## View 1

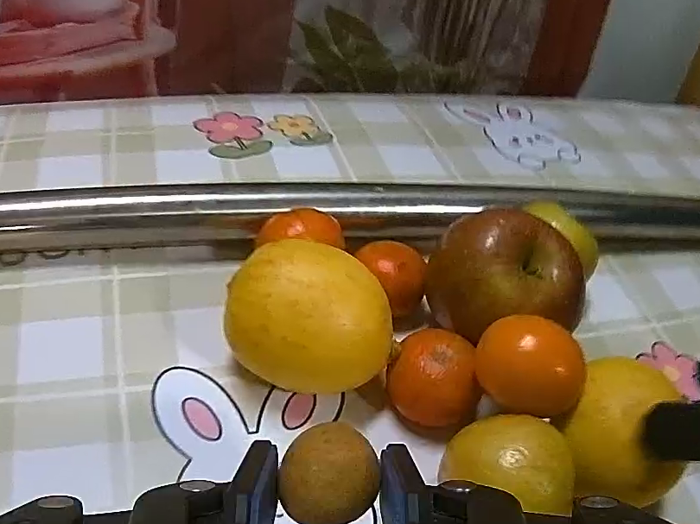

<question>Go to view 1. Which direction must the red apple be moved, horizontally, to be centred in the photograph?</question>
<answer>left</answer>
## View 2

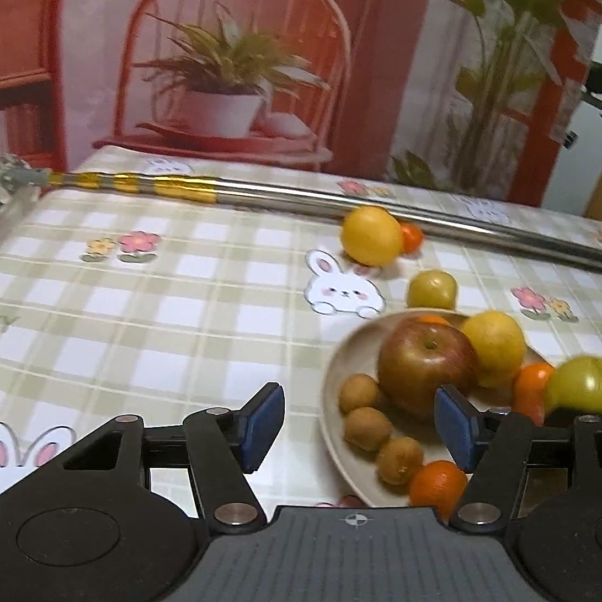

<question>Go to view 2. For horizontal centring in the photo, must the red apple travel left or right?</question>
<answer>left</answer>
